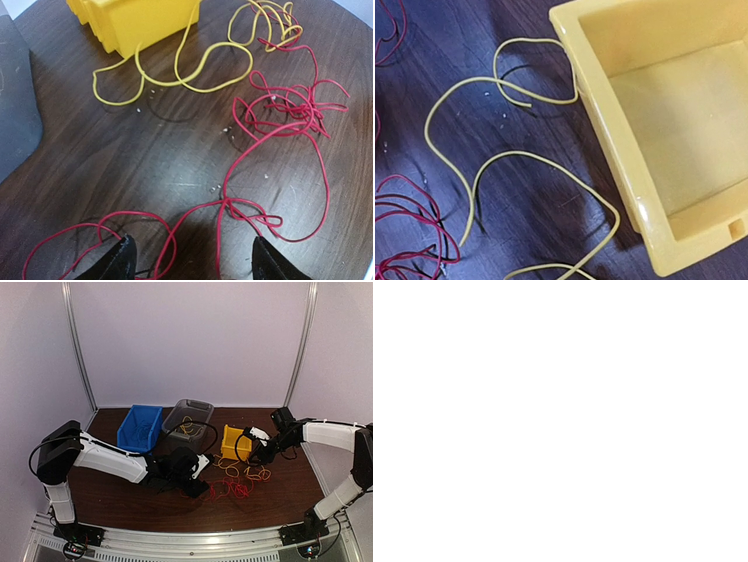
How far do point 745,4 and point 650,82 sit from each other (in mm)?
86

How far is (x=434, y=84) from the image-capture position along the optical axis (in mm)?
203

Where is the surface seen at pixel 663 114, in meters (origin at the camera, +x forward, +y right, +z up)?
(0.181, 0.067, 0.017)

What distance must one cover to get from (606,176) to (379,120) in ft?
0.592

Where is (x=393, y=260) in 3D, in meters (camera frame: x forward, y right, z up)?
(0.170, -0.122, -0.085)

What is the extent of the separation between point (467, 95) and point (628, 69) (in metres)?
0.114

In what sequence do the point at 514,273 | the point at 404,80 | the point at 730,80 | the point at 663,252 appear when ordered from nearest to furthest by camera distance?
the point at 663,252 < the point at 514,273 < the point at 730,80 < the point at 404,80

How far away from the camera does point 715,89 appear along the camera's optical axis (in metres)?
0.184

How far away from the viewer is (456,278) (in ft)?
0.543

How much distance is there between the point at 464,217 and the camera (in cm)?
17.6

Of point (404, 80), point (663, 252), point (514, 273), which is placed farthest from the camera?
point (404, 80)

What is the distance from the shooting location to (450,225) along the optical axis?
175mm

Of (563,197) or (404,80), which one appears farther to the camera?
(404,80)

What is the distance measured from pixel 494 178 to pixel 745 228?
0.145 m

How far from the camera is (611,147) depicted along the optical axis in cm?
10.2

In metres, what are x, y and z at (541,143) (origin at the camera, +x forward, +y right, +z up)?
(0.185, -0.012, -0.002)

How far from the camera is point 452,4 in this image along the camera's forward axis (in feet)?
0.735

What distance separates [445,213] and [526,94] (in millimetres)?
98

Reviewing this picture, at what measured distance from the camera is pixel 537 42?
0.205 meters

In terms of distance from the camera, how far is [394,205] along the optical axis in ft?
0.594

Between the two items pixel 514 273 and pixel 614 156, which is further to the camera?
pixel 514 273

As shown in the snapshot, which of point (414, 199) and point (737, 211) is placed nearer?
point (737, 211)

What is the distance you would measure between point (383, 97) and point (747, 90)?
11.24 inches
